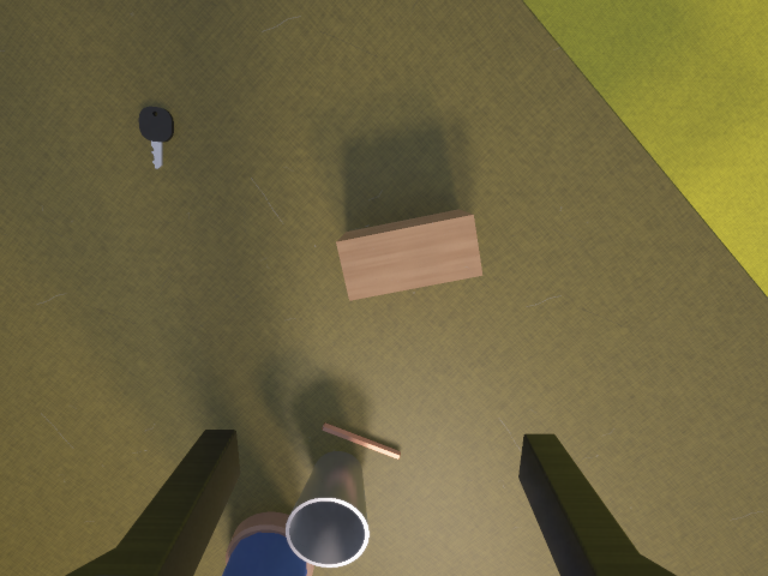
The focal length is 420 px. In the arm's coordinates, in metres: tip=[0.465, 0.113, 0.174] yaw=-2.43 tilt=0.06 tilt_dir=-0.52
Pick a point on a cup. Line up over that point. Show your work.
Cup: pixel (330, 522)
Where the gripper would land: (387, 285)
Error right in the image: about -0.049 m
Error up in the image: about -0.233 m
Image right, in the arm's axes = (cos(yaw), sin(yaw)) = (cos(-2.43), sin(-2.43)) = (-0.757, -0.653)
Image up, in the arm's axes = (-sin(yaw), cos(yaw)) = (0.653, -0.757)
Move = error right * image right + error up * image up = -0.049 * (-0.757, -0.653) + (-0.233) * (0.653, -0.757) = (-0.115, 0.208) m
Goal = tip + move = (0.465, 0.113) + (-0.115, 0.208) = (0.350, 0.321) m
Distance to move = sqrt((-0.115)^2 + 0.208^2) = 0.238 m
Already lined up (within 0.02 m)? 0.238 >= 0.02, so no
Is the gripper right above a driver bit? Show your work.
Driver bit: pixel (361, 441)
Where the gripper would land: (387, 285)
Error right in the image: about -0.022 m
Error up in the image: about -0.167 m
Image right, in the arm's axes = (cos(yaw), sin(yaw)) = (cos(-2.43), sin(-2.43)) = (-0.757, -0.653)
Image up, in the arm's axes = (-sin(yaw), cos(yaw)) = (0.653, -0.757)
Move = error right * image right + error up * image up = -0.022 * (-0.757, -0.653) + (-0.167) * (0.653, -0.757) = (-0.092, 0.141) m
Goal = tip + move = (0.465, 0.113) + (-0.092, 0.141) = (0.373, 0.254) m
Distance to move = sqrt((-0.092)^2 + 0.141^2) = 0.168 m
Lined up (within 0.02 m)? 0.168 >= 0.02, so no
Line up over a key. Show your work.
Key: pixel (156, 130)
Where the gripper would land: (387, 285)
Error right in the image: about -0.190 m
Error up in the image: about 0.111 m
Image right, in the arm's axes = (cos(yaw), sin(yaw)) = (cos(-2.43), sin(-2.43)) = (-0.757, -0.653)
Image up, in the arm's axes = (-sin(yaw), cos(yaw)) = (0.653, -0.757)
Move = error right * image right + error up * image up = -0.190 * (-0.757, -0.653) + 0.111 * (0.653, -0.757) = (0.216, 0.040) m
Goal = tip + move = (0.465, 0.113) + (0.216, 0.040) = (0.681, 0.153) m
Distance to move = sqrt(0.216^2 + 0.040^2) = 0.220 m
Already lined up (within 0.02 m)? 0.220 >= 0.02, so no
